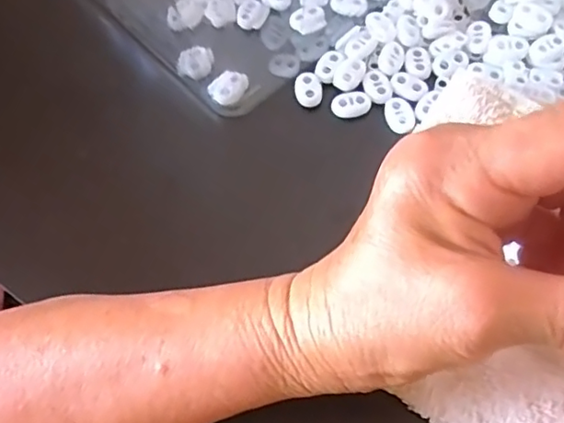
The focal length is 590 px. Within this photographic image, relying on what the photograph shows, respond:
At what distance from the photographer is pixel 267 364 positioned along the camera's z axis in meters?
0.208

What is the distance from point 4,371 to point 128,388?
0.052 m

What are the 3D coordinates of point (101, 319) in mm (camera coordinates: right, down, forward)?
(-72, 43, 234)

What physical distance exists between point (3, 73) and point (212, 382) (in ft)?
1.111

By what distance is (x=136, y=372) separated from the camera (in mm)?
219

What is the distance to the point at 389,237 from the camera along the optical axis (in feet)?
0.587

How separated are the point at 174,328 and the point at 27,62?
32.5cm

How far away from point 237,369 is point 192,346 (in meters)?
0.019

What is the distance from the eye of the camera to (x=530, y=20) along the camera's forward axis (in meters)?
0.334

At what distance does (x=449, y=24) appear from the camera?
1.148 ft

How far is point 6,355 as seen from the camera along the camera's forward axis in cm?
23.1

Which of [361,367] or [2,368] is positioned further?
[2,368]

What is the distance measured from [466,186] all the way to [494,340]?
0.152 ft

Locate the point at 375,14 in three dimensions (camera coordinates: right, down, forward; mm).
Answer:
(57, -119, 355)

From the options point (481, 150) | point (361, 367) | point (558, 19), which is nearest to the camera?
point (481, 150)

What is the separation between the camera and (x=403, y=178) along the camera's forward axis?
0.565 feet

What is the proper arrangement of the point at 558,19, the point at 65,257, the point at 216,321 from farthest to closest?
the point at 65,257 > the point at 558,19 > the point at 216,321

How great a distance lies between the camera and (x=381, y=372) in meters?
0.193

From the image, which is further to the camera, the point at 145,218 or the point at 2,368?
the point at 145,218

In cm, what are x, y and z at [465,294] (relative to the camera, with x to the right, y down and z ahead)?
(5.2, 2.4, 16.7)

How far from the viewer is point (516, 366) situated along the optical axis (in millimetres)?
255

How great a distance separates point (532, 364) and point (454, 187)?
130 mm

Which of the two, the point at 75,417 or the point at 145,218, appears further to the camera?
the point at 145,218
